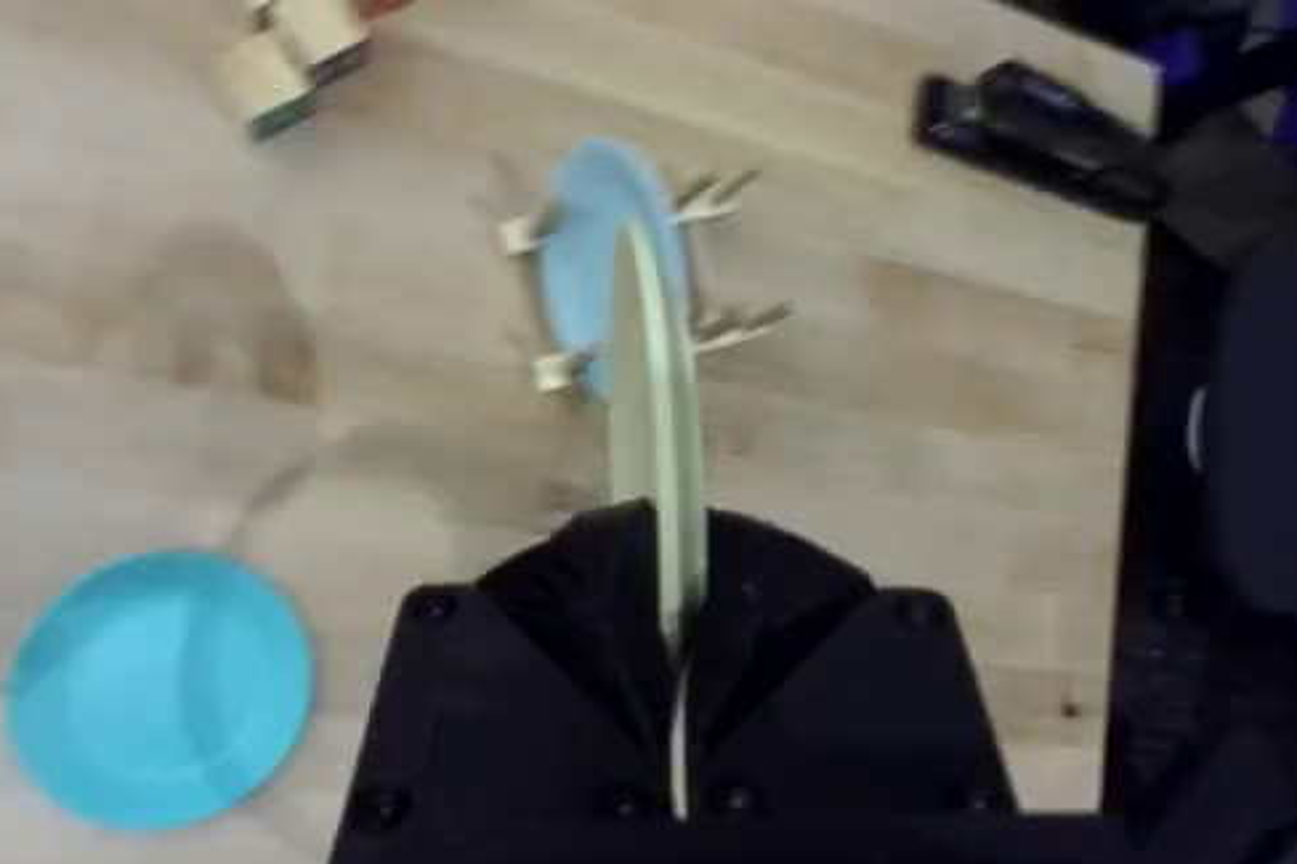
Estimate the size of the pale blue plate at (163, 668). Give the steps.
Actual size ≈ 11.3 cm
Edge pixels: (73, 585), (247, 794)
Size in pixels = sqrt((247 - 73)^2 + (794 - 585)^2) = 272 px
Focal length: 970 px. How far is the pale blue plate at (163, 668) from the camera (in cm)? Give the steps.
Depth = focal length * actual size / size in pixels = 970 * 11.3 / 272 = 40.3 cm
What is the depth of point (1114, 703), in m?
1.767
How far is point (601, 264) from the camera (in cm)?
43.8
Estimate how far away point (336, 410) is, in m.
0.447
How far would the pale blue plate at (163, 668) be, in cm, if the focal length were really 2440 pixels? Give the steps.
Depth = focal length * actual size / size in pixels = 2440 * 11.3 / 272 = 101.4 cm
